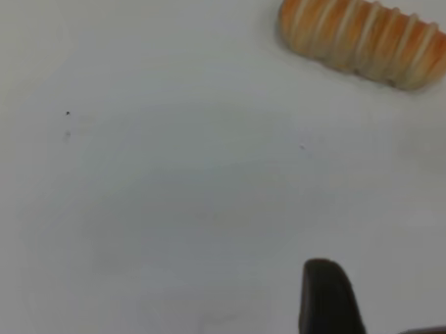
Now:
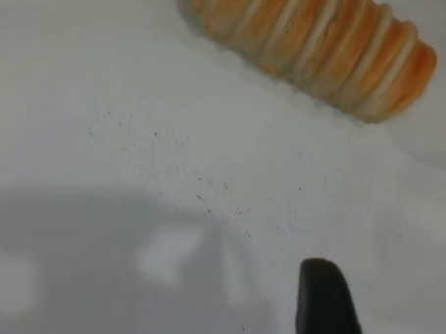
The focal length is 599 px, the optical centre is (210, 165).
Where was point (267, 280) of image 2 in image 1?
[364, 194]
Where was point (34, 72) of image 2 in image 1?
[193, 91]
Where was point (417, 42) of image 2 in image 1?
[437, 31]
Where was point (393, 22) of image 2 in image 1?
[417, 21]
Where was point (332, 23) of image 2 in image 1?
[375, 24]
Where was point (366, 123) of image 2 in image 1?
[418, 96]
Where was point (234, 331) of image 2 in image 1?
[346, 227]
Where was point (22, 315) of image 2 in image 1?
[200, 223]
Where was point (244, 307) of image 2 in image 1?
[351, 211]
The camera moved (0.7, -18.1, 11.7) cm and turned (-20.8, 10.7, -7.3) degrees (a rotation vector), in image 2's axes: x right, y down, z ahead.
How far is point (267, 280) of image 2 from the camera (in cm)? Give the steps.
In image 1: (364, 194)
Lens distortion: small
Without the rotation = (364, 194) rotated by (20.8, -10.7, 7.3) degrees = (261, -14)
Parallax in y = -14 - 280 = -294 px
Pixels from centre = -14 - 165 = -179 px
Depth = (focal length × move down - pixels from centre × move ahead) / parallax = (599 × (-18.1) - (-179) × 11.7) / (-294) = (-10841.9 - (-2094.3)) / (-294) = -8747.6 / (-294) = 29.8 cm
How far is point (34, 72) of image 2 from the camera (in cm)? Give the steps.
In image 1: (193, 91)
Lens distortion: small
Without the rotation = (193, 91) rotated by (20.8, -10.7, 7.3) degrees = (95, -166)
Parallax in y = -166 - 72 = -238 px
Pixels from centre = -166 - 165 = -331 px
Depth = (focal length × move down - pixels from centre × move ahead) / parallax = (599 × (-18.1) - (-331) × 11.7) / (-238) = (-10841.9 - (-3872.7)) / (-238) = -6969.2 / (-238) = 29.3 cm
